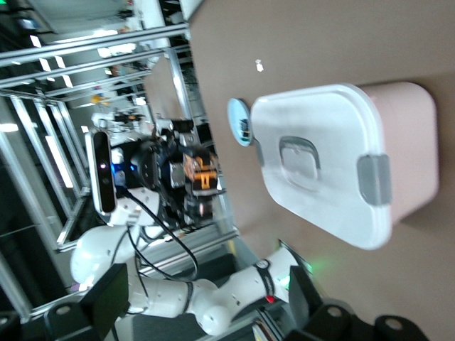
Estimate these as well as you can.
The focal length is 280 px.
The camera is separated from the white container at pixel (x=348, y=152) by 34.8 centimeters.
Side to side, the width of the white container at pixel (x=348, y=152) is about 31.1 centimeters.
